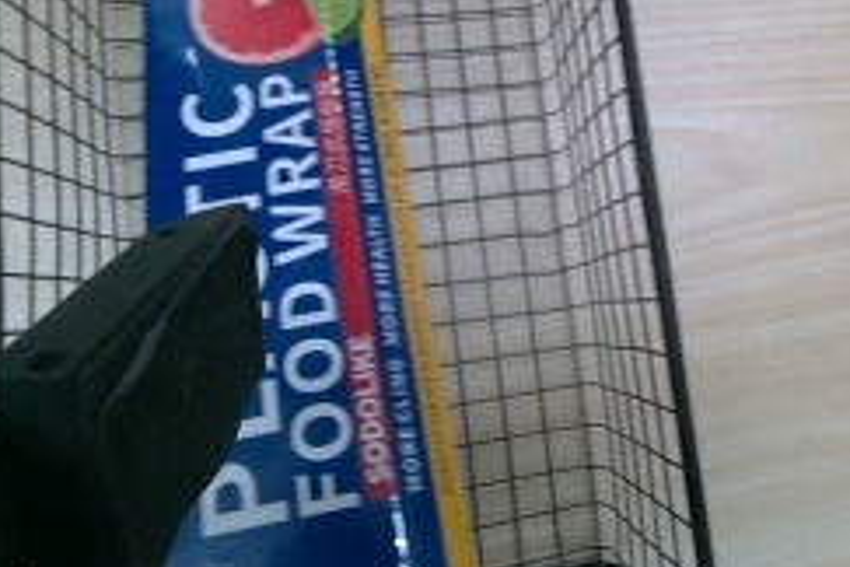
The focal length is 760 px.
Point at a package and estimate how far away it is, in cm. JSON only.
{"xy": [323, 530], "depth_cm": 12.1}
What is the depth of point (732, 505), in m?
0.249
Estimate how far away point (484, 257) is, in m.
0.248
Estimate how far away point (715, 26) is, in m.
0.276
